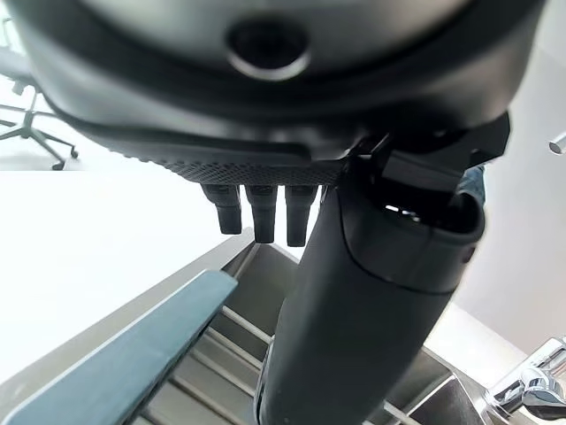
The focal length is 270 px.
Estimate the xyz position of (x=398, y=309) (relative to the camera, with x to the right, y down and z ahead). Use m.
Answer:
(0.025, 0.021, 0.066)

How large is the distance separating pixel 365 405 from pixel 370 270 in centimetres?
5.0

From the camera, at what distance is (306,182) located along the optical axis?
0.258 ft

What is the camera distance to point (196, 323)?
18.2 centimetres

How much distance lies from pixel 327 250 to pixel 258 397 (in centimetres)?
10.0

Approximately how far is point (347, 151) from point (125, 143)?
0.05 metres

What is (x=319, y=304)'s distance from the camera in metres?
0.07

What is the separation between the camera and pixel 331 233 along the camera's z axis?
69 millimetres

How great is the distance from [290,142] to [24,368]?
16.6 cm

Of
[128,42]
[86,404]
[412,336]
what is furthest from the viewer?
[86,404]

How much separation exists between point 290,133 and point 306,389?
0.261 feet

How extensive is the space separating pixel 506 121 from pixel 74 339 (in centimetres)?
20.4

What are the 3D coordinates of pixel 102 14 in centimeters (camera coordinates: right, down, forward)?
(-3.0, -3.2, 4.1)

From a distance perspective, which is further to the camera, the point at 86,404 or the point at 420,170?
the point at 86,404

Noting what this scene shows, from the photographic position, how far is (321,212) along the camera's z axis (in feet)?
0.24

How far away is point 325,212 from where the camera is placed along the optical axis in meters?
0.07

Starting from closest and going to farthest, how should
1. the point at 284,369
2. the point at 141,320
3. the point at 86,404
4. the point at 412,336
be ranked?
1. the point at 412,336
2. the point at 284,369
3. the point at 86,404
4. the point at 141,320

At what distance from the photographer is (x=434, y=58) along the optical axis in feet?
0.15

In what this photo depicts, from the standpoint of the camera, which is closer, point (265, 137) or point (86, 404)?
point (265, 137)

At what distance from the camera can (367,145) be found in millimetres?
61

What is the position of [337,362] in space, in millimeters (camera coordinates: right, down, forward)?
(12, 41, 79)

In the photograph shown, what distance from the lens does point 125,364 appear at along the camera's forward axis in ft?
0.46

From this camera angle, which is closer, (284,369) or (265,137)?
(265,137)
